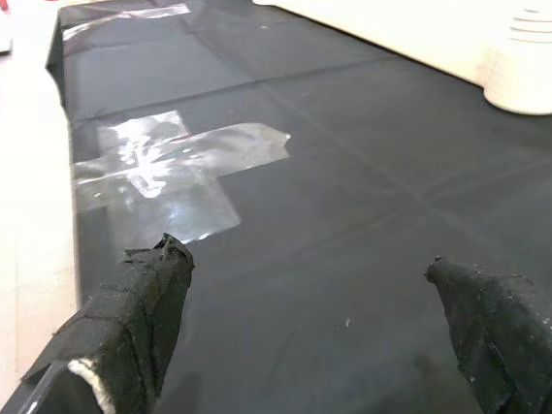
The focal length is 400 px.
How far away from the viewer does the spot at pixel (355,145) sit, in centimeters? The spot at pixel (355,145) sits about 31.4 cm away.
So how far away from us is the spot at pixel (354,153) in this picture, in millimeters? The spot at pixel (354,153) sits about 304 mm away.
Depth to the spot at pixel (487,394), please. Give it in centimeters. The spot at pixel (487,394) sits about 7.7 cm away.
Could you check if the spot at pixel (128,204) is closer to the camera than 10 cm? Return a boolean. False
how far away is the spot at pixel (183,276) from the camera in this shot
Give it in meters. That's 0.097 m.
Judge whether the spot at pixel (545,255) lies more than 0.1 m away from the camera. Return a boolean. True
